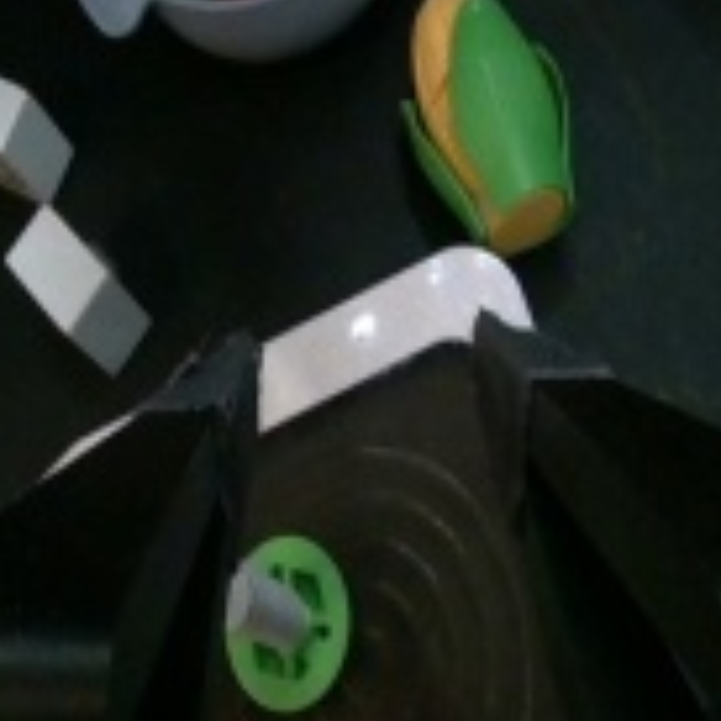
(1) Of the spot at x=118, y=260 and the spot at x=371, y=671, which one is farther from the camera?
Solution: It's the spot at x=118, y=260.
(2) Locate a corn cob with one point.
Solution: x=492, y=102
